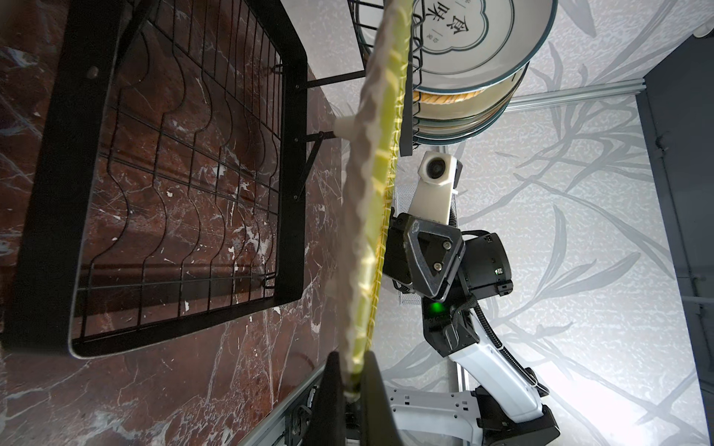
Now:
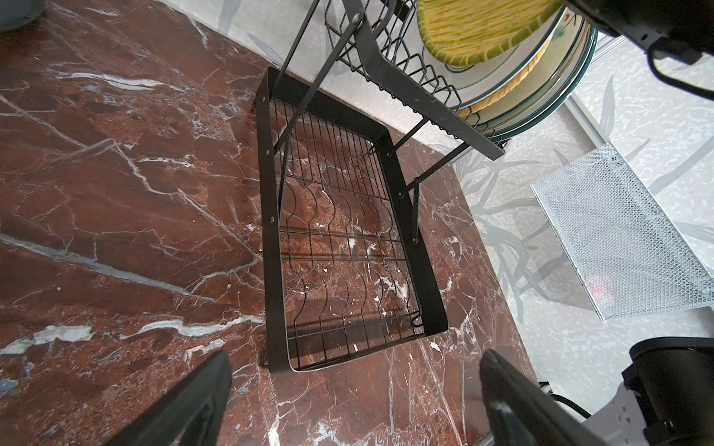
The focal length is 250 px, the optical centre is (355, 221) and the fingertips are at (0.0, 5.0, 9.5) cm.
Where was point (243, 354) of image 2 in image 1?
out of view
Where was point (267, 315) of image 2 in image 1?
[25, 240]
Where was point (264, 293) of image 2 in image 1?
[29, 198]
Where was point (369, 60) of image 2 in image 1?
out of view
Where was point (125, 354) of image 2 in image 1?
out of view
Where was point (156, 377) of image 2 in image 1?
out of view
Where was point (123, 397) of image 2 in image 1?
out of view
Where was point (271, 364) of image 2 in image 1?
[11, 334]
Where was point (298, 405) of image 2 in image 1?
[59, 392]
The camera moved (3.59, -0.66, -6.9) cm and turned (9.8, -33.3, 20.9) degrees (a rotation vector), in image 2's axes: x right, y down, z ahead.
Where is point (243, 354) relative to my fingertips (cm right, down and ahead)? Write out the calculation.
Match in image 1: out of view, so can't triangulate
Depth by eye ≈ 27.5 cm
Right of the camera ≈ -12.3 cm
Down from the camera ≈ 13.6 cm
Offset = (right, down, depth) − fingertips = (-12.3, 13.6, 27.5) − (0.0, 5.0, 9.5) = (-12.3, 8.6, 18.0) cm
If I closed now, would that point be between the fingertips? no
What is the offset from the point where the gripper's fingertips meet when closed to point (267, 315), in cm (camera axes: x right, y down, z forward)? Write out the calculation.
Match in image 1: (25, 240)
Lens distortion: small, but non-square pixels can throw off triangulation
Depth by eye ≈ 27.6 cm
Right of the camera ≈ -9.7 cm
Down from the camera ≈ 9.7 cm
Offset = (right, down, depth) − fingertips = (-9.7, 9.7, 27.6) − (0.0, 5.0, 9.5) = (-9.7, 4.7, 18.1) cm
If I closed now, would that point be between the fingertips? no
